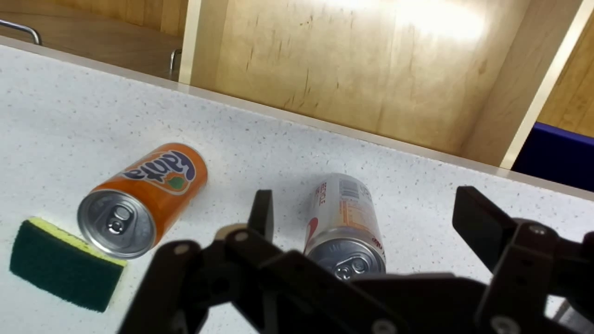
Prompt: distance from camera to the metal handle near (x=7, y=23)? Use cm. No need to be exact.
Response: 41

Prompt: I'm wondering whether the can near (x=131, y=209) is less wide than 7 cm.
Response: yes

Prompt: Work out how far the can near (x=131, y=209) is from the camera's viewpoint. Use cm. No need to be exact.
Response: 22

Prompt: Tell me how far it is between the can near (x=131, y=209) and the metal handle near (x=7, y=23). Use cm. No need to be exact.
Response: 36

Prompt: Give the true size of the can near (x=131, y=209) along its longest axis. Use cm. No need to be exact.
Response: 11

